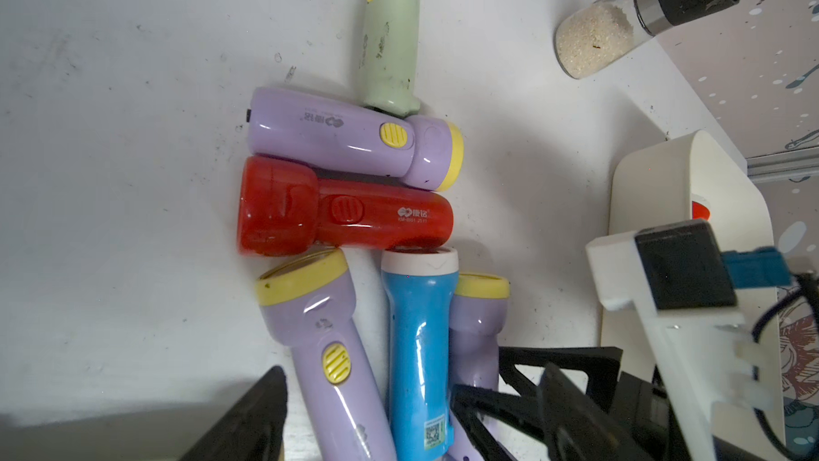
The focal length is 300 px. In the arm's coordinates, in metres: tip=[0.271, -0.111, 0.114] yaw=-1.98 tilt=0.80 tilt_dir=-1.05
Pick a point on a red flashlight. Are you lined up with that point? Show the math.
Red flashlight: pixel (297, 210)
Going straight down, the gripper lands at: (343, 332)
Offset right in the image ≈ -0.026 m
Offset up in the image ≈ 0.054 m
Image right, in the arm's axes = (cos(yaw), sin(yaw)) = (cos(-1.98), sin(-1.98)) = (-0.398, -0.917)
Image up, in the arm's axes = (-sin(yaw), cos(yaw)) = (0.917, -0.398)
Move = offset right × image right + offset up × image up = -0.026 × (-0.398, -0.917) + 0.054 × (0.917, -0.398) = (0.060, 0.002) m
Target = tip + move = (0.271, -0.111) + (0.060, 0.002) = (0.331, -0.109) m
Distance to move = √(0.060² + 0.002²) = 0.060 m
Lined up (within 0.02 m)? 0.060 ≥ 0.02, so no
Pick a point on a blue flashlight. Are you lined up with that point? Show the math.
Blue flashlight: pixel (420, 274)
Going straight down, the gripper lands at: (343, 332)
Offset right in the image ≈ 0.041 m
Offset up in the image ≈ 0.026 m
Image right, in the arm's axes = (cos(yaw), sin(yaw)) = (cos(-1.98), sin(-1.98)) = (-0.398, -0.917)
Image up, in the arm's axes = (-sin(yaw), cos(yaw)) = (0.917, -0.398)
Move = offset right × image right + offset up × image up = 0.041 × (-0.398, -0.917) + 0.026 × (0.917, -0.398) = (0.008, -0.048) m
Target = tip + move = (0.271, -0.111) + (0.008, -0.048) = (0.279, -0.159) m
Distance to move = √(0.008² + (-0.048)²) = 0.049 m
Lined up (within 0.02 m)? 0.049 ≥ 0.02, so no
